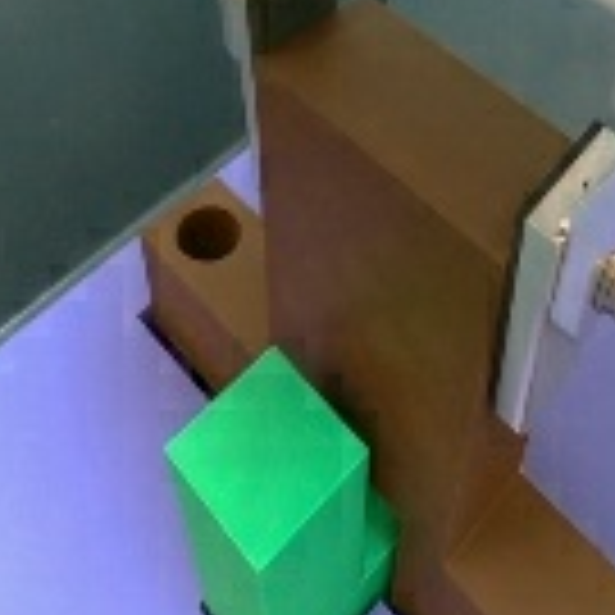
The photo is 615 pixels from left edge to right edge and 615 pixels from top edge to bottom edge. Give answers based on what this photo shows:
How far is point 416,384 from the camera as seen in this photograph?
5.57 inches

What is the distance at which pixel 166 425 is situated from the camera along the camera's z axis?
0.22 meters

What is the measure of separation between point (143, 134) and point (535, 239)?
0.26 meters

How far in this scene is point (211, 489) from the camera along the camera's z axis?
0.14 meters

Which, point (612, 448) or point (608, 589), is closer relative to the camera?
point (608, 589)

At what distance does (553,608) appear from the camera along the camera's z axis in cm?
15.5

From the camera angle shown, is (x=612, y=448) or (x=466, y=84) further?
(x=612, y=448)

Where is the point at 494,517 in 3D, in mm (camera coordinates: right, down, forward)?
(46, 39, 169)

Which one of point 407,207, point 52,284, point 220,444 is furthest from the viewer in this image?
point 52,284

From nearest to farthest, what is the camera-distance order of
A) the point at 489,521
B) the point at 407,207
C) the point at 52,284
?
the point at 407,207, the point at 489,521, the point at 52,284

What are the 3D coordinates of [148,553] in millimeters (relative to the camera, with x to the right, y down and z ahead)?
(-43, 50, 193)

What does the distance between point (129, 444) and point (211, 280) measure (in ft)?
0.14

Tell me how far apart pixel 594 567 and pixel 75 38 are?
0.25 m

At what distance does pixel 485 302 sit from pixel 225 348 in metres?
0.11

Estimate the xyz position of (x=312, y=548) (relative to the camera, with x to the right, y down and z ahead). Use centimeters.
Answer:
(0.1, 3.7, 14.4)

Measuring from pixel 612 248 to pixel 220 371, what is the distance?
139 millimetres

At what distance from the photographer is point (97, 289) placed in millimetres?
246

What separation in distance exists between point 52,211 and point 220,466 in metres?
0.20

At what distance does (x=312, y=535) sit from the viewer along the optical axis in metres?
0.14

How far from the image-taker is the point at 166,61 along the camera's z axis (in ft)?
1.10

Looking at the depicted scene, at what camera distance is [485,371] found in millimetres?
125

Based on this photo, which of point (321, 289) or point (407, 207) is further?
point (321, 289)

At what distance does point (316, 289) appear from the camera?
158mm
